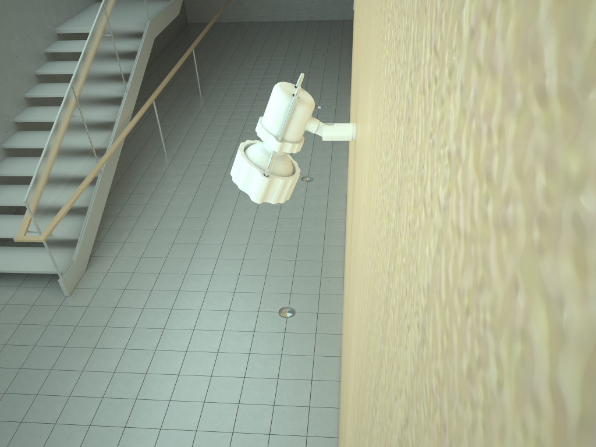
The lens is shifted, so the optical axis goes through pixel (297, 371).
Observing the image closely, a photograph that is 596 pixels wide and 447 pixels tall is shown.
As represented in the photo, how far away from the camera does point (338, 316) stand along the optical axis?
17.3 feet

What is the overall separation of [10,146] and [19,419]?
4.36m

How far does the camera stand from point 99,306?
218 inches

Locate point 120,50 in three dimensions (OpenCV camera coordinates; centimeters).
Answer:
(-242, -438, 675)

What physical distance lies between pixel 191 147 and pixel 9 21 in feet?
9.37

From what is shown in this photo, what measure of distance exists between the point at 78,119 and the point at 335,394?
4.46 metres

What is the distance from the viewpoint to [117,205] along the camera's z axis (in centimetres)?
708

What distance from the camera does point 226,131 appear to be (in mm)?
8743

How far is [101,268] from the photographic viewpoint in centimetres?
605

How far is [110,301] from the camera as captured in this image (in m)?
5.59

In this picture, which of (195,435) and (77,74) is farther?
(77,74)

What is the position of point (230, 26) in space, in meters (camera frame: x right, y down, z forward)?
(-1.86, -9.54, 13.68)

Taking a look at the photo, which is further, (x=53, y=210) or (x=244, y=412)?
(x=53, y=210)

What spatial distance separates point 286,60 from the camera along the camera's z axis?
11.4 metres

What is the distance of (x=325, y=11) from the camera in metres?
13.6

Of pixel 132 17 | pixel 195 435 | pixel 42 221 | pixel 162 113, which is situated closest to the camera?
pixel 195 435

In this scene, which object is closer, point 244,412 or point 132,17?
point 244,412

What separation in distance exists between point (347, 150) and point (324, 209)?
6.28ft

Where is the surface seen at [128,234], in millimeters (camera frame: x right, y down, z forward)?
(-2237, -1809, 6543)

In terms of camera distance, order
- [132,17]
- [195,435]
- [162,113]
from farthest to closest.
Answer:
[162,113] > [132,17] > [195,435]

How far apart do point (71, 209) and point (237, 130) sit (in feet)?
13.8

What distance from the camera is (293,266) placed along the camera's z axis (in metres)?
5.93

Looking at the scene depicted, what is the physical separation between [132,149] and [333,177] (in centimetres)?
356
